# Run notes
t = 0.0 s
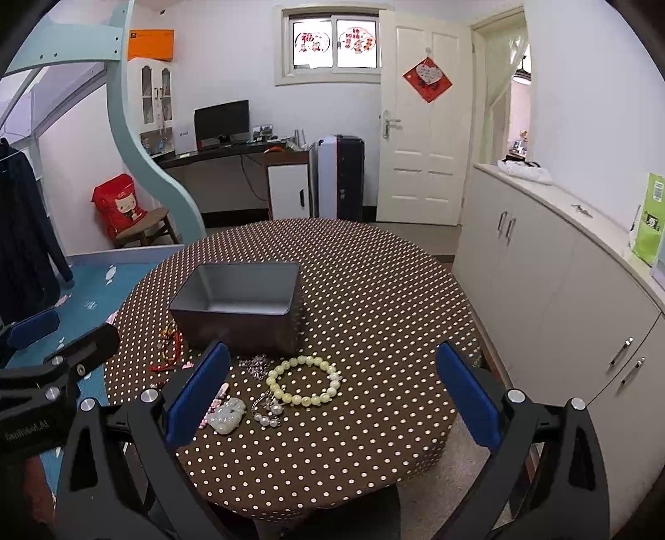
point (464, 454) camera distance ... 0.64 m
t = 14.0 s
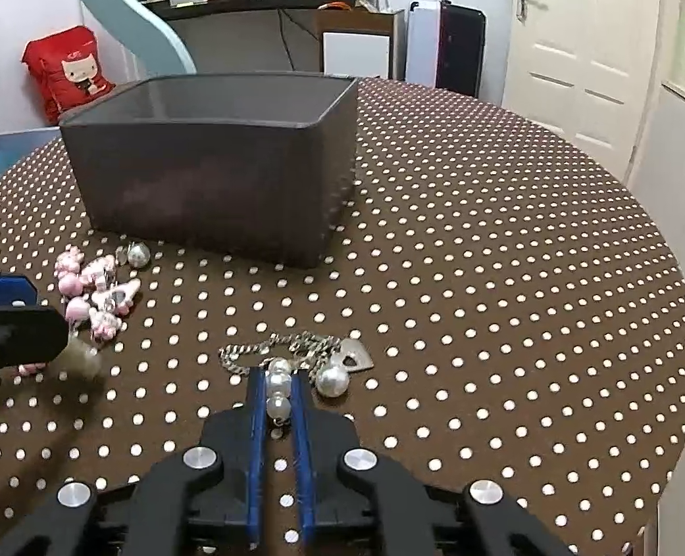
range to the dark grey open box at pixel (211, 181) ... 0.17 m
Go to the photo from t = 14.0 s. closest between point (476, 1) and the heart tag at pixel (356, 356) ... The heart tag at pixel (356, 356)
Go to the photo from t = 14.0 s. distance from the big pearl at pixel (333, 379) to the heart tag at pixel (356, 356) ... 0.02 m
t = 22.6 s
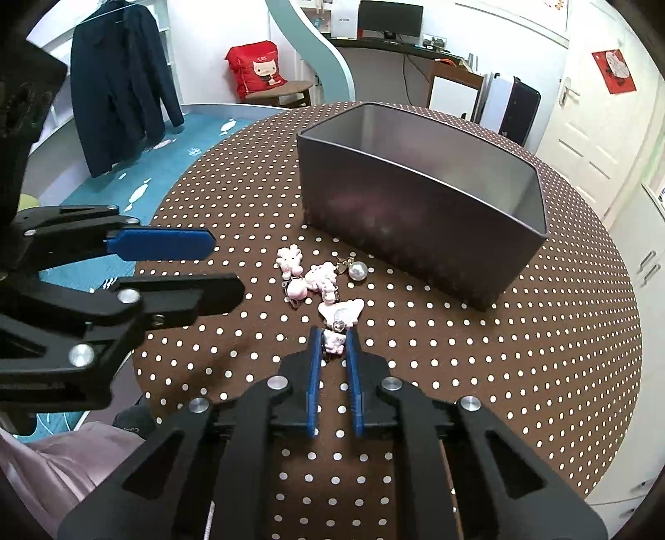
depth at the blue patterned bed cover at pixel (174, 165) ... 0.77 m
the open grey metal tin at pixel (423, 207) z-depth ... 0.12 m
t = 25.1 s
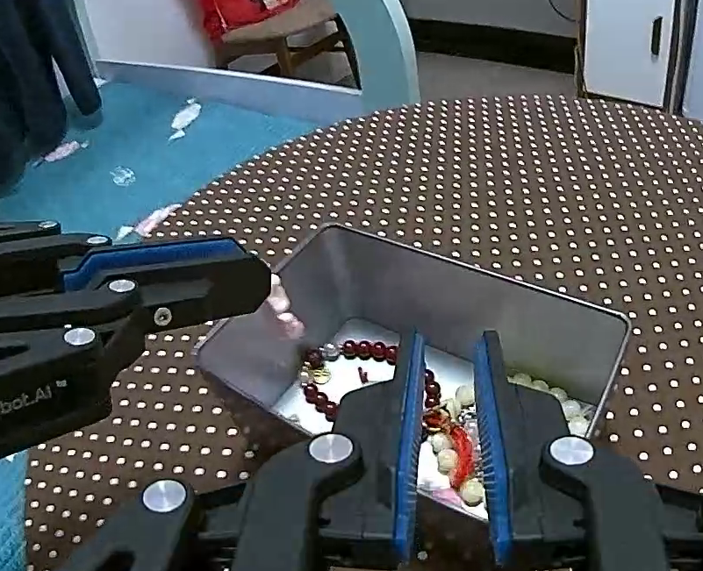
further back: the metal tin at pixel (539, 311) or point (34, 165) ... Point (34, 165)
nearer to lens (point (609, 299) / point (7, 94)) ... Point (609, 299)
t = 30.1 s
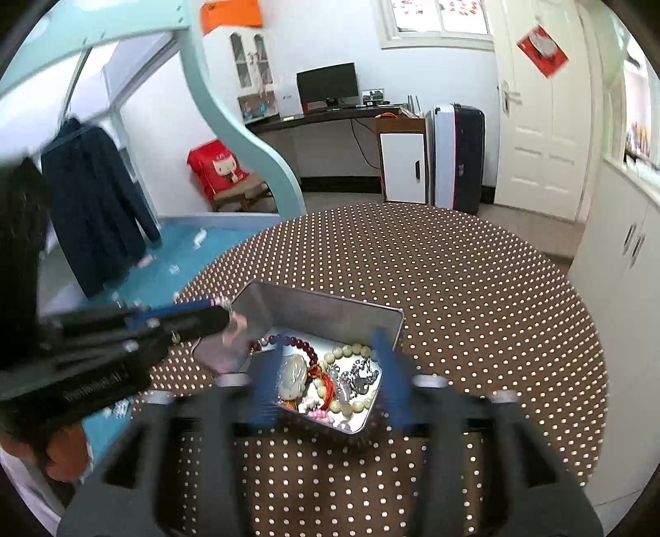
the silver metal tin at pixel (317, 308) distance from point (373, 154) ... 2.14 m
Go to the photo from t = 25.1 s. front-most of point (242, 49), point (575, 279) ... Point (575, 279)
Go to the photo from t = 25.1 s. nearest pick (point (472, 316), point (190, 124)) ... Point (472, 316)
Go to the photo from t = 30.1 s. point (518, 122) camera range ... 1.23 m
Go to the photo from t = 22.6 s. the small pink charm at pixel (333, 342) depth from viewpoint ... 0.12 m
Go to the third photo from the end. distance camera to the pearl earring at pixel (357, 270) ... 0.15 m
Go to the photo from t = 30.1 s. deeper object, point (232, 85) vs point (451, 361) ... Point (232, 85)
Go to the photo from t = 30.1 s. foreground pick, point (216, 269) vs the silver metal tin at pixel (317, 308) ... The silver metal tin at pixel (317, 308)
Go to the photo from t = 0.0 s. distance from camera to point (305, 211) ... 1.73 m
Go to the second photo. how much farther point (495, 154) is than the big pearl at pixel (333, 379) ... 0.17 m
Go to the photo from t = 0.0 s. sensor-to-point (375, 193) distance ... 2.26 m
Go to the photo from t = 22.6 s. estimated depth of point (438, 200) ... 0.11 m
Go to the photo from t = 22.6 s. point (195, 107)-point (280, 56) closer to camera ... Point (195, 107)
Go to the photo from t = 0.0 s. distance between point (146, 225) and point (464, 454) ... 2.13 m
